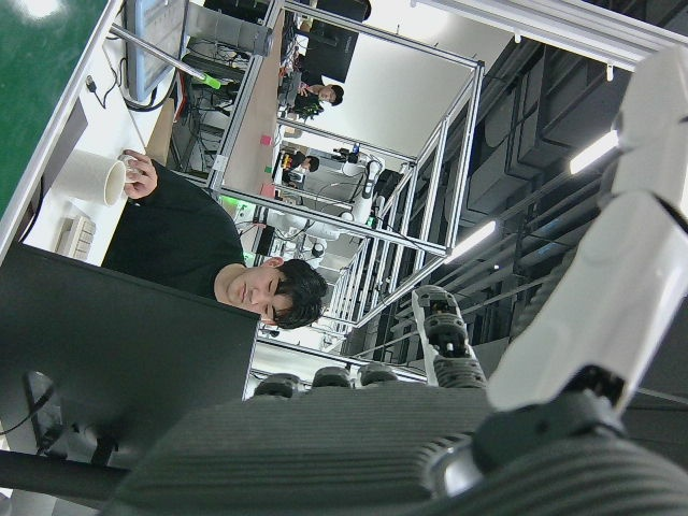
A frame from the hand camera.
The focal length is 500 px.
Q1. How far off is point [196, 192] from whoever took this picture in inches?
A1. I'd say 55 in.

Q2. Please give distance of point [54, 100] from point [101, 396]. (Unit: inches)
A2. ~17 in

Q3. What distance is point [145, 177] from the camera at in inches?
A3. Roughly 46 in from the viewpoint.

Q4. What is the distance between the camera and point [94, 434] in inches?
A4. Approximately 25 in.

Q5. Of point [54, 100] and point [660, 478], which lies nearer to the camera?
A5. Point [660, 478] is closest.

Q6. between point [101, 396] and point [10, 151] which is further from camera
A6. That would be point [101, 396].

